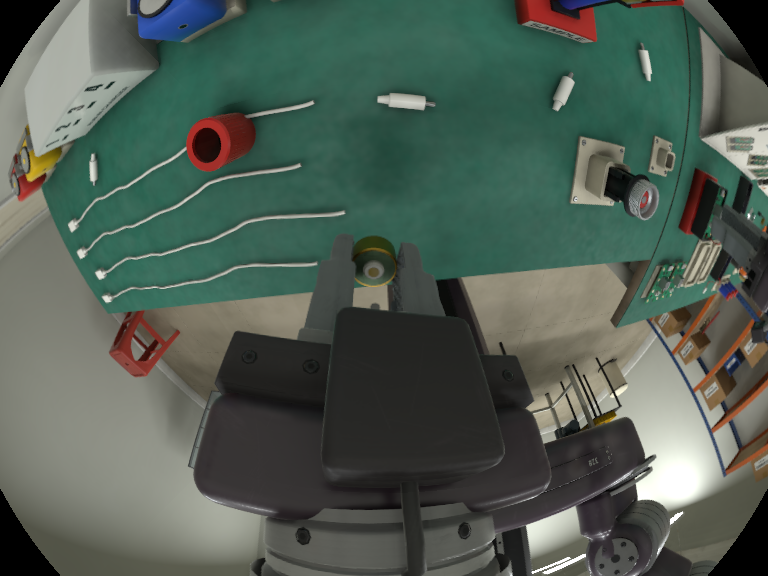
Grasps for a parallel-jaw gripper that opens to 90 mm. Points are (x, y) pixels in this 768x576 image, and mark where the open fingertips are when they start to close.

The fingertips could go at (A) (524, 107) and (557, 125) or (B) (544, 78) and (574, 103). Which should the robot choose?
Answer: B

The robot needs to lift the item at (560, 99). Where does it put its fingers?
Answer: [[547, 80], [571, 99]]

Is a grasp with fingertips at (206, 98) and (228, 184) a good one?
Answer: Yes

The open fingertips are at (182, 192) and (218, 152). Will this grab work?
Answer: No

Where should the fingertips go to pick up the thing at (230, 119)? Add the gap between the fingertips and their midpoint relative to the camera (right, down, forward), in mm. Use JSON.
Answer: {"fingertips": [[219, 181], [260, 104]], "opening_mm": 81, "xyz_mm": [-124, -121, 173]}

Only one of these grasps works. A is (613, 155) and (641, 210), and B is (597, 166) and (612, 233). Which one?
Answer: A

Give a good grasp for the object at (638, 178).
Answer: [[615, 217], [637, 159]]

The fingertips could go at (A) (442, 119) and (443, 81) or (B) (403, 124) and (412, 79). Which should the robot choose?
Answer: B

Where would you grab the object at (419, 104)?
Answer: [[405, 120], [407, 83]]

